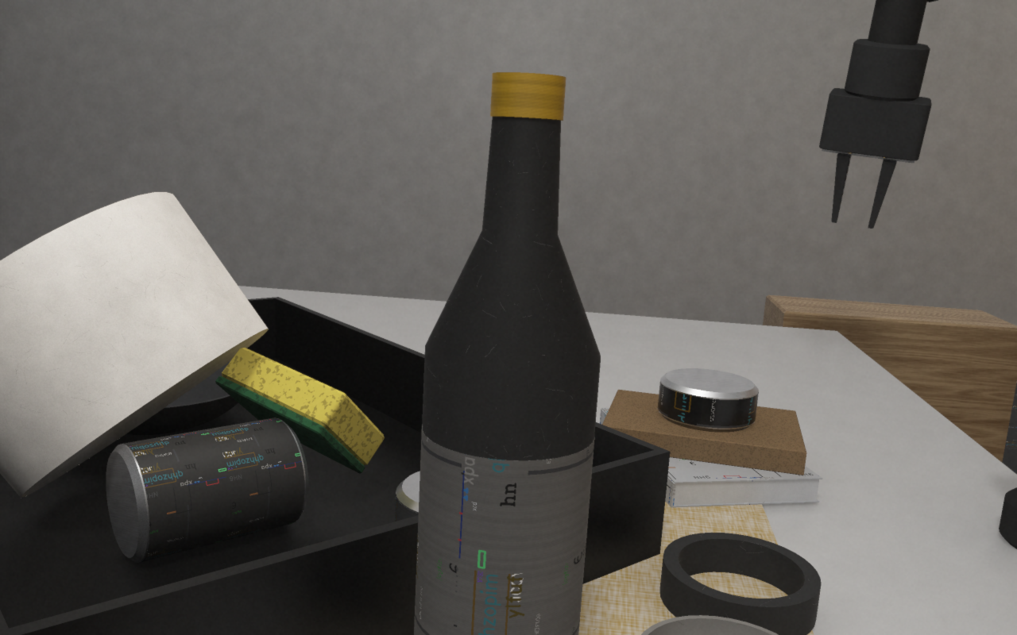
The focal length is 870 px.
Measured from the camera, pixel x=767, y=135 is 384.0 centimetres away.
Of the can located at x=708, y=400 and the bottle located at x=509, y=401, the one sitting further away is the can.
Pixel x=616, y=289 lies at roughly 399.8 centimetres from the camera.
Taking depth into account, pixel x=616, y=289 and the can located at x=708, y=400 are 329.1 centimetres apart.
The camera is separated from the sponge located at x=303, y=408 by 58.1 centimetres.
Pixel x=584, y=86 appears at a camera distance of 382.1 centimetres.
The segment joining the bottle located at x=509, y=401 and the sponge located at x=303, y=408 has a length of 27.7 centimetres.
